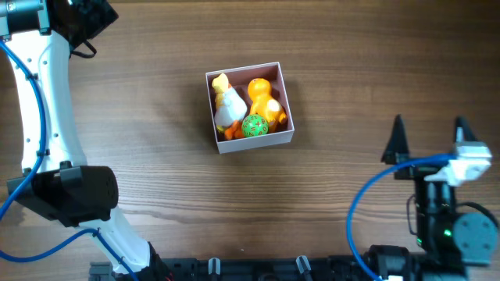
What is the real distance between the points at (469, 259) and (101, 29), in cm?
67.1
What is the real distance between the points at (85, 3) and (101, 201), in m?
0.36
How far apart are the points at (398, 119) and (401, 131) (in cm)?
2.6
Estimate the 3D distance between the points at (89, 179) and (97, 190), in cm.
2.4
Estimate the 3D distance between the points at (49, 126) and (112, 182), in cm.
12.5
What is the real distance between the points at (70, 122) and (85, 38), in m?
0.23
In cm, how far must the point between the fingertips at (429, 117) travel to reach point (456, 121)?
4.8
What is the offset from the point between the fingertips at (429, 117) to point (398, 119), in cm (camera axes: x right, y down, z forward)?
-5.3, 0.3, -0.8
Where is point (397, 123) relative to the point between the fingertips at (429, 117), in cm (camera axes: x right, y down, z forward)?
-5.4, 1.0, -0.4
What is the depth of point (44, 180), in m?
0.49
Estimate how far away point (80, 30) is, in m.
0.59
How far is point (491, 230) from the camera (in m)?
0.45
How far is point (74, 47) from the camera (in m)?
0.63
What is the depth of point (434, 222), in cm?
50.1
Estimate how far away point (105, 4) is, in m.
0.65
